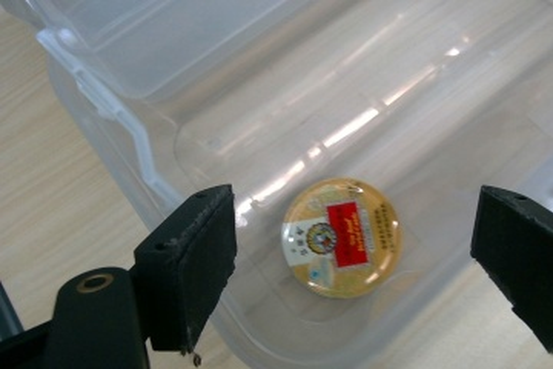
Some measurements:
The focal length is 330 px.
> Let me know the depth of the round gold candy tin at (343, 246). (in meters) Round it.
Estimated at 0.19 m.
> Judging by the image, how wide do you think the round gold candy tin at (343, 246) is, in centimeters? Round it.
The round gold candy tin at (343, 246): about 7 cm.
